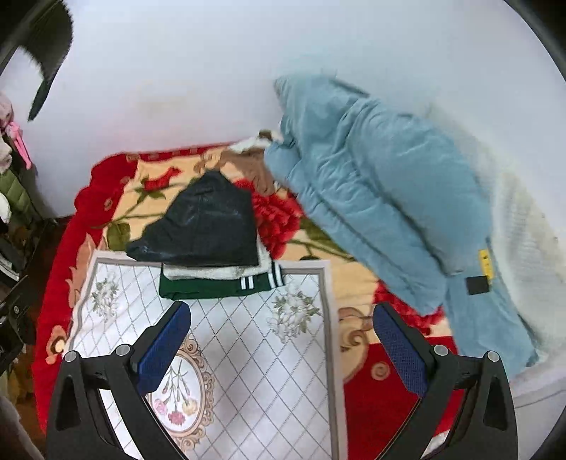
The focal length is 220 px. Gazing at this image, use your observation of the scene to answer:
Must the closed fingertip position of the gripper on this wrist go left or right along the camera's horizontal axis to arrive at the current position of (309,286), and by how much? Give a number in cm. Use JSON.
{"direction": "right", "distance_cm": 8.1}

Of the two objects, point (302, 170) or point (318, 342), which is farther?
point (302, 170)

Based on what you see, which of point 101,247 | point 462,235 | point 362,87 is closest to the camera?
point 462,235

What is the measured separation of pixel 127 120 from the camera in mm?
776

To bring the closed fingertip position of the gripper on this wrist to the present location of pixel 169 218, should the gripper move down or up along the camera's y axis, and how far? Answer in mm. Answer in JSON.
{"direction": "up", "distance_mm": 88}

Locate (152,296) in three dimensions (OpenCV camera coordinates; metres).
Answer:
(-0.363, 0.161, 0.531)

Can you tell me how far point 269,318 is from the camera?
532 millimetres

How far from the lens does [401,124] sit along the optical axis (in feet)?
1.657

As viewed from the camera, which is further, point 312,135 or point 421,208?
point 312,135

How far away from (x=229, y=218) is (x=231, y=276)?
0.457 feet

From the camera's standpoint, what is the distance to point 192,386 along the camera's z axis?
1.327ft

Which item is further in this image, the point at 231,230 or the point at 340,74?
the point at 340,74

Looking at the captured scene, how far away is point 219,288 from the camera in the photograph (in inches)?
20.76

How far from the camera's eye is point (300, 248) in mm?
680

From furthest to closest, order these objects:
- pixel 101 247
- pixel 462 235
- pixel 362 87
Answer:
pixel 362 87, pixel 101 247, pixel 462 235

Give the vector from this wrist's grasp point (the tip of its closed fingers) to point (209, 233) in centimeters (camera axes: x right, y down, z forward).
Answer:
(-16.0, -5.1, 34.4)

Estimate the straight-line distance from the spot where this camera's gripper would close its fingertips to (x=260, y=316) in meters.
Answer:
0.439

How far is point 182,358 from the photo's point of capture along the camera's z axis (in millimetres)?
441

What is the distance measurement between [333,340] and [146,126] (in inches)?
47.85

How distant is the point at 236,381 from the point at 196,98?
3.579ft

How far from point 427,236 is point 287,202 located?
1.623 feet

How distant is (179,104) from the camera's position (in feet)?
2.628

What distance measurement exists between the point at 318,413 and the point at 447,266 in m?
0.518

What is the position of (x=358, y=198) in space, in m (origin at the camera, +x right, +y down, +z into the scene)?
(0.237, -0.126, 0.620)

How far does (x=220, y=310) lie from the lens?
53.5cm

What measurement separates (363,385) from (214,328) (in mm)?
413

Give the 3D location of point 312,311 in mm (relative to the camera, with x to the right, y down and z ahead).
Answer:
(86, 191, 552)
